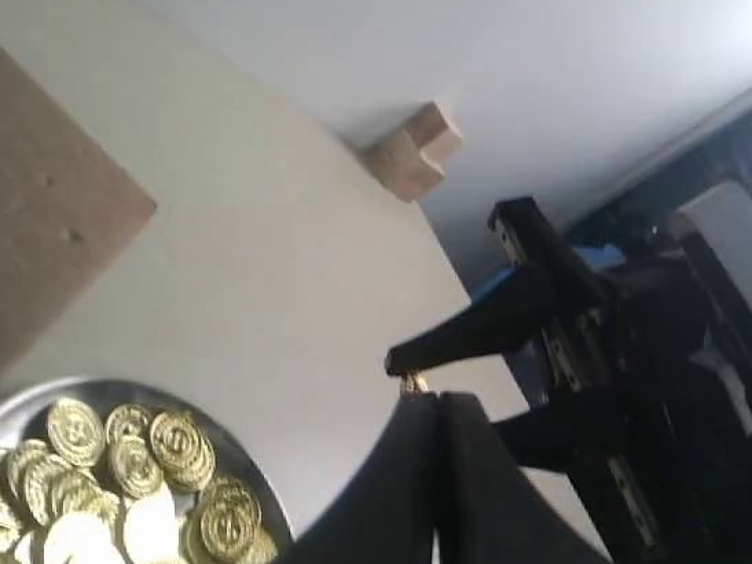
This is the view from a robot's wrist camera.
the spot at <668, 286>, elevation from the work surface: 11in
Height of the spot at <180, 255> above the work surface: 0in
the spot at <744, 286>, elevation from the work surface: 12in
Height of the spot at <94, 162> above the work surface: 4in
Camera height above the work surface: 11in
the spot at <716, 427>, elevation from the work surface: 10in
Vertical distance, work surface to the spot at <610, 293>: 10in
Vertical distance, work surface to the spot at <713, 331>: 11in
